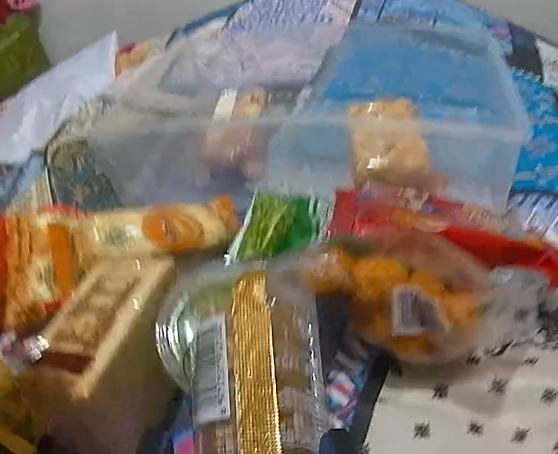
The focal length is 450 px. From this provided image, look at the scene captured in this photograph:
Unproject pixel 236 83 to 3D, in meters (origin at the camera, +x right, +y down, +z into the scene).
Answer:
(-0.041, -0.151, 0.457)

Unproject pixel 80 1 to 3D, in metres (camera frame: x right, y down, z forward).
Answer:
(-0.697, -0.893, 1.442)

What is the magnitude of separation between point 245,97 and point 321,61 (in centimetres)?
13.0

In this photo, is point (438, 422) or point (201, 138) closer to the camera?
point (438, 422)

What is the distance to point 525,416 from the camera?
0.15 metres

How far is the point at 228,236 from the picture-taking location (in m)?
0.24

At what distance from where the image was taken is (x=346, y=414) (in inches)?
6.34

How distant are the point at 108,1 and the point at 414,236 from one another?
165.7cm

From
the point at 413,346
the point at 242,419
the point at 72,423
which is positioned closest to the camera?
the point at 242,419

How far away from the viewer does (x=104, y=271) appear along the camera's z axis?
0.18 m

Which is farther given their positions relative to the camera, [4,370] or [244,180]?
[244,180]

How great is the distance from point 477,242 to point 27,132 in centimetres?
91.3

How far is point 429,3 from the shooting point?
21.03 inches

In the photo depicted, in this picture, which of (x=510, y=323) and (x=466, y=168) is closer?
(x=510, y=323)

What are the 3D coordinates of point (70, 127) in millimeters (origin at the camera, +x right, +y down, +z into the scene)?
(-213, -114, 437)

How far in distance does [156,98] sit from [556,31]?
4.342ft

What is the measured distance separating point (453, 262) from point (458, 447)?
69 mm

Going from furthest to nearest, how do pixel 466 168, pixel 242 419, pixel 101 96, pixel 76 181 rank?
pixel 101 96, pixel 76 181, pixel 466 168, pixel 242 419

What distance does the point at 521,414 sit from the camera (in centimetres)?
14.9

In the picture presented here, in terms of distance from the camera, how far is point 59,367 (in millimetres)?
134

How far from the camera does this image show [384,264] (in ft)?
0.54

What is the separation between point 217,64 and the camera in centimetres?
48.3

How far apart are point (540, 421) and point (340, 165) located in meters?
0.16
